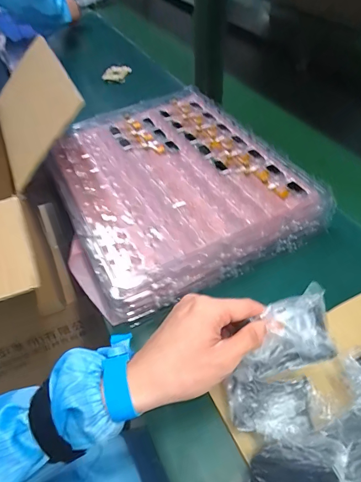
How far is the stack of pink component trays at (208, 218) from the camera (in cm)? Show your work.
Endpoints: (84, 291), (320, 183)
Physical size ≈ 38.8 cm
Size in pixels = √((320 - 84)² + (291 - 183)²) = 260 px
Focal length ≈ 360 px
Distance = focal length × physical size / size in pixels = 360 × 38.8 / 260 = 53.7 cm
